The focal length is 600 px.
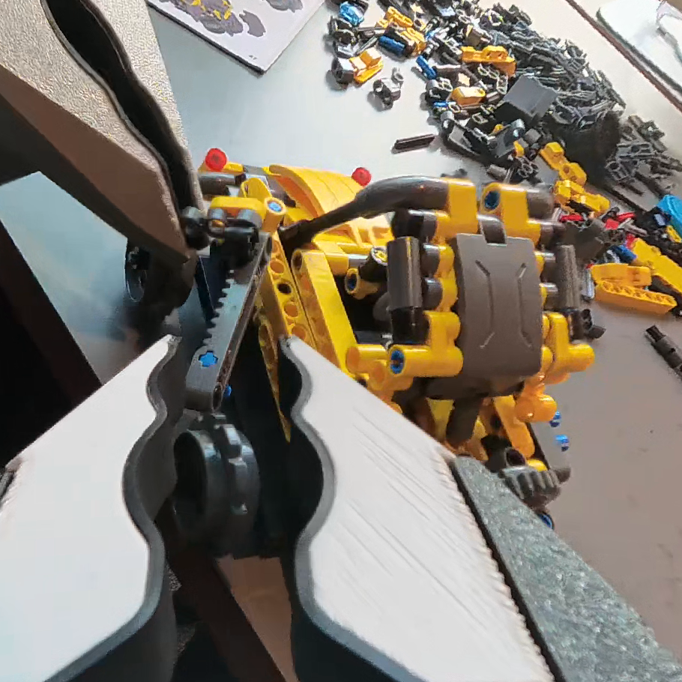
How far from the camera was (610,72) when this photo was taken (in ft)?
1.88

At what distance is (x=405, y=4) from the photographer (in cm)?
46.2

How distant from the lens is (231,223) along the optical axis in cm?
15.6

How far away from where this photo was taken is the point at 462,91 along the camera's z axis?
16.12 inches

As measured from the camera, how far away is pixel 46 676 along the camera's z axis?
2.20 inches

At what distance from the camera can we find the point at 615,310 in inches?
14.22

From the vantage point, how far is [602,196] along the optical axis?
0.41m

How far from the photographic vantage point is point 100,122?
13.7 cm

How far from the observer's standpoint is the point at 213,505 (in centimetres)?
14.3
